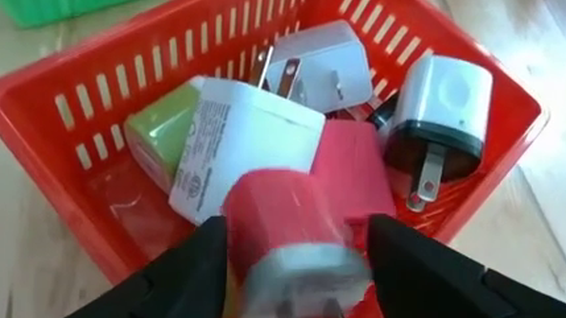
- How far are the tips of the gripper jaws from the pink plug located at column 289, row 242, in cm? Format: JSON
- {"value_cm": 1.4}
